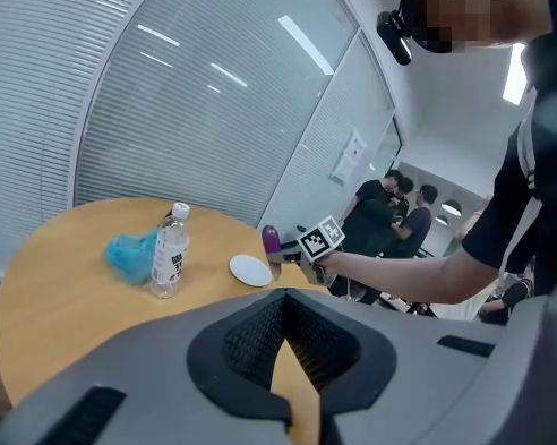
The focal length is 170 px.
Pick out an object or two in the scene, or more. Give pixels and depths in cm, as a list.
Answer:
- eggplant (270, 242): 47.0 cm

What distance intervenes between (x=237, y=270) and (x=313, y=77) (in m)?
1.143

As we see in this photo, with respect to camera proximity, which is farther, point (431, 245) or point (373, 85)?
point (431, 245)

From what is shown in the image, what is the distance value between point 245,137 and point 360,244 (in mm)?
1159

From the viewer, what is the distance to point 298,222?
5.003 ft

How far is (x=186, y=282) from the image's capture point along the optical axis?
0.427 meters

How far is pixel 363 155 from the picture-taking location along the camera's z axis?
1596mm

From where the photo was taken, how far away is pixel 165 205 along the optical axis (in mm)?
723

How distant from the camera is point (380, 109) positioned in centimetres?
137.6

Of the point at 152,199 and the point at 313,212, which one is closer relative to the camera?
the point at 152,199

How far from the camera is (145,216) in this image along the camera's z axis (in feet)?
1.878

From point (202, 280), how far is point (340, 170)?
144.3cm

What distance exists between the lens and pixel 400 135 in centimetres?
193.9

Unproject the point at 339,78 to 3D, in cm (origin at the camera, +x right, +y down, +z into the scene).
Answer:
(42.9, -101.0, 92.6)

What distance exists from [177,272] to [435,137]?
10.907 feet

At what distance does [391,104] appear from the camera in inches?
57.03

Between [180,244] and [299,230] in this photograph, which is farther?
[299,230]

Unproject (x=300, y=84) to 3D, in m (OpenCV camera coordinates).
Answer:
(0.129, -0.817, 0.822)
